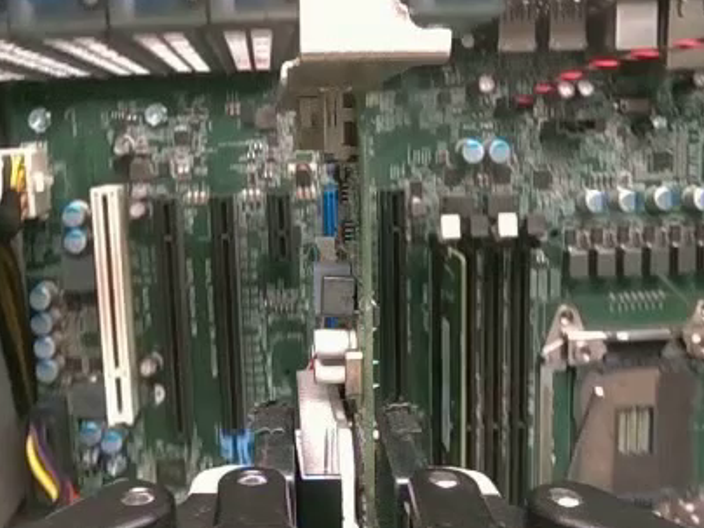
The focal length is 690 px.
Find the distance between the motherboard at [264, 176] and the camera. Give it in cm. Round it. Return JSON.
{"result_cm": 25}

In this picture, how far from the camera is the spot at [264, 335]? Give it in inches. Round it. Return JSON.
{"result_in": 10}

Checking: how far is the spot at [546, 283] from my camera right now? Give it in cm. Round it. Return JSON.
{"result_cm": 27}

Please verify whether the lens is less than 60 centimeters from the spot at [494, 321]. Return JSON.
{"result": true}

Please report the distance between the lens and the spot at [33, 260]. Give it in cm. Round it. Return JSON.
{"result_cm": 24}

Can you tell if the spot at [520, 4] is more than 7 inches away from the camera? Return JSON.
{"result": true}

